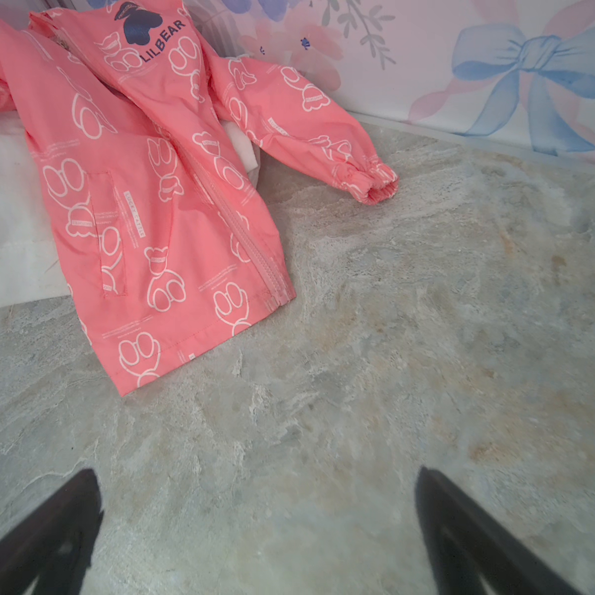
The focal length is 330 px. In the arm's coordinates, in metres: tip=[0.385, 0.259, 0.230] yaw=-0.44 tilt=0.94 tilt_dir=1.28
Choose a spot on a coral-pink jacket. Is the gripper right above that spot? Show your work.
Coral-pink jacket: pixel (163, 226)
Spot straight below the gripper: (306, 478)
Error right in the image ≈ -0.123 m
Error up in the image ≈ 0.214 m
Image right, in the arm's axes = (cos(yaw), sin(yaw)) = (cos(-0.44), sin(-0.44)) = (0.905, -0.426)
Image up, in the arm's axes = (-sin(yaw), cos(yaw)) = (0.426, 0.905)
Move = error right × image right + error up × image up = -0.123 × (0.905, -0.426) + 0.214 × (0.426, 0.905) = (-0.020, 0.246) m
Goal = tip + move = (0.385, 0.259) + (-0.020, 0.246) = (0.365, 0.505) m
Length of the move = √((-0.020)² + 0.246²) = 0.247 m
Lined up (within 0.02 m)? 0.247 ≥ 0.02, so no
